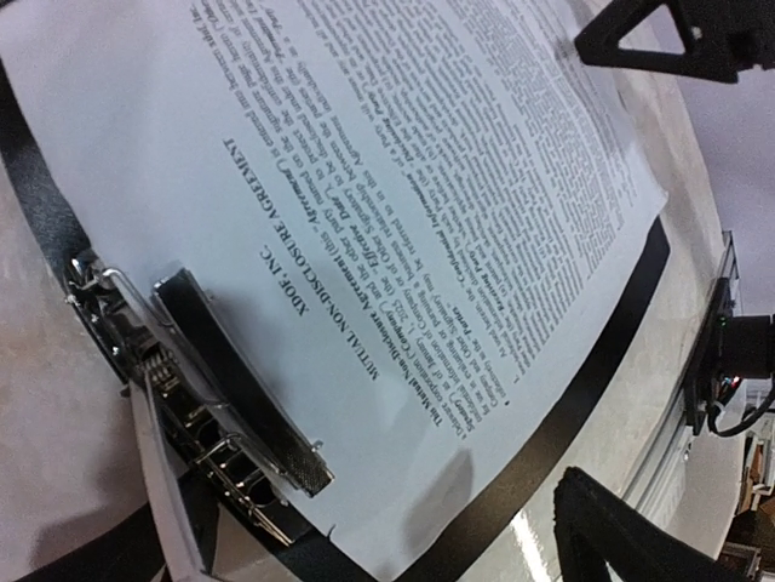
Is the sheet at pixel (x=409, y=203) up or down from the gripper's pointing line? up
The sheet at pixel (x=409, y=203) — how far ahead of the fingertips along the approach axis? 6 cm
